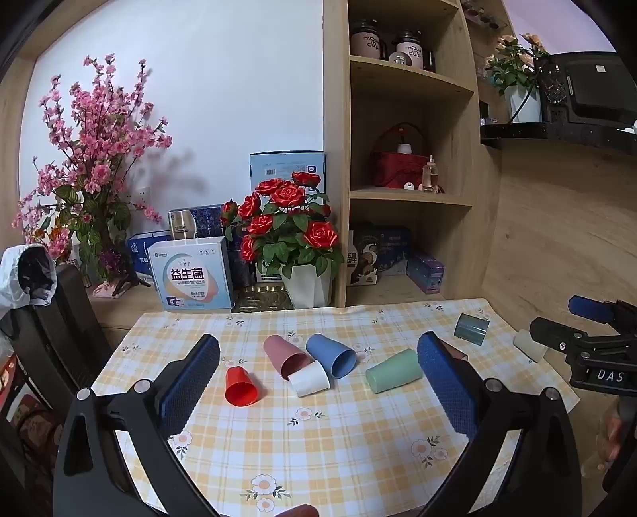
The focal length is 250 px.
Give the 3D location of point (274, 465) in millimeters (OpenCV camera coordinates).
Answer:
(-69, 328, 293)

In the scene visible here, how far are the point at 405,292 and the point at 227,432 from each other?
2.524 ft

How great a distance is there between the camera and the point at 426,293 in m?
0.874

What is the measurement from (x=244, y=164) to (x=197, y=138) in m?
0.241

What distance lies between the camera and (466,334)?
1.853 feet

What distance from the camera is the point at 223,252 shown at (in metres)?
0.733

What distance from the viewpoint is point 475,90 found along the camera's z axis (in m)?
0.497

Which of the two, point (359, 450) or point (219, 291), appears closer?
point (359, 450)

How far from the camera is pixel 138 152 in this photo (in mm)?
672

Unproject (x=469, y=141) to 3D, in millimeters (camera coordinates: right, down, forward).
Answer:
(486, -390, 598)

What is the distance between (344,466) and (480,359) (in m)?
0.433

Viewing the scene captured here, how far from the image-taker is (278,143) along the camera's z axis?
871 mm

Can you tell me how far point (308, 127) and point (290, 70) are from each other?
26.7 cm

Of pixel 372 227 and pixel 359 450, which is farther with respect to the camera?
pixel 372 227

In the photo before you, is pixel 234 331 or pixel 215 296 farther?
pixel 215 296

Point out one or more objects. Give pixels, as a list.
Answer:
- black chair (60, 318)

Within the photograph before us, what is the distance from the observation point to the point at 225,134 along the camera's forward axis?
2.727 ft

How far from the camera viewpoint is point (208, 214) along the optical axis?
0.775 m
